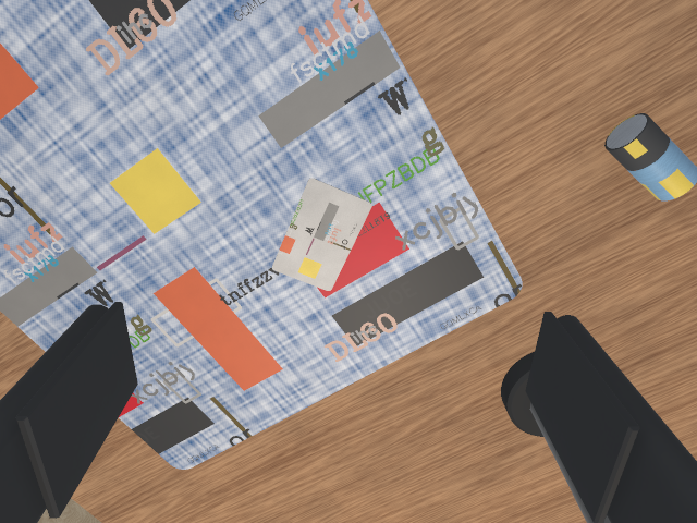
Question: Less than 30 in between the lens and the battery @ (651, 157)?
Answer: yes

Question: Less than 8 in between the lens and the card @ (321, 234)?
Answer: no

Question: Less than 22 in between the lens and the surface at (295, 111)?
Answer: yes

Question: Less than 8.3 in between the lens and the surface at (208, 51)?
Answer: no

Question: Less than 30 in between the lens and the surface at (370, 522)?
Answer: yes

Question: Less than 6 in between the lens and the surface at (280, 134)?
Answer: no

